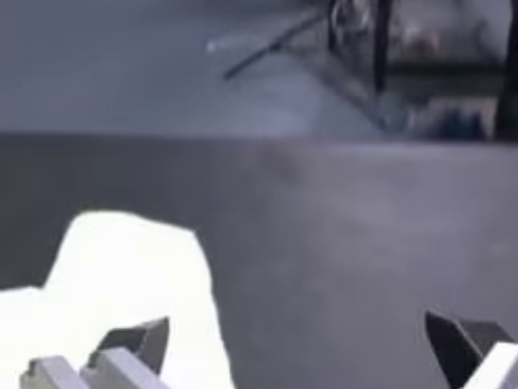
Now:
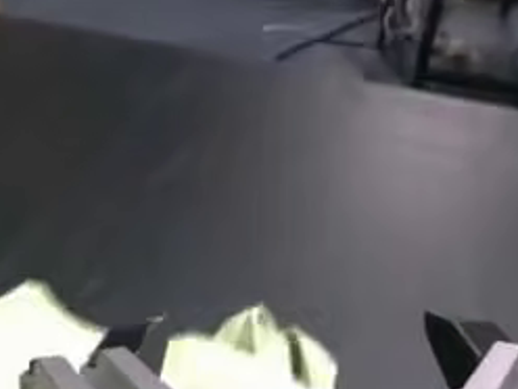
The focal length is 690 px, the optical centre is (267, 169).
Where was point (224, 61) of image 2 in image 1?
[93, 146]
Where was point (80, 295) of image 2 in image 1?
out of view
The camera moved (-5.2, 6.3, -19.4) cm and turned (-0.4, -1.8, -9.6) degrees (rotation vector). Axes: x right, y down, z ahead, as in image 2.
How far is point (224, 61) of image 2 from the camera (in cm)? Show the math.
In image 1: (93, 146)
Lens distortion: small
Without the rotation = (93, 146) rotated by (0.4, 1.8, 9.6) degrees = (122, 115)
Disparity in x = 122 − 224 = -102 px
Pixels from centre = 122 − 267 = -145 px
Depth = (focal length × move right − pixels from centre × move ahead) / disparity = (690 × (-5.2) − (-145) × (-19.4)) / (-102) = (-3588 − 2813) / (-102) = -6401 / (-102) = 62.8 cm
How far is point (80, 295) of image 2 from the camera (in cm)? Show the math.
In image 1: out of view, so can't triangulate
Depth by eye ≈ 36.7 cm
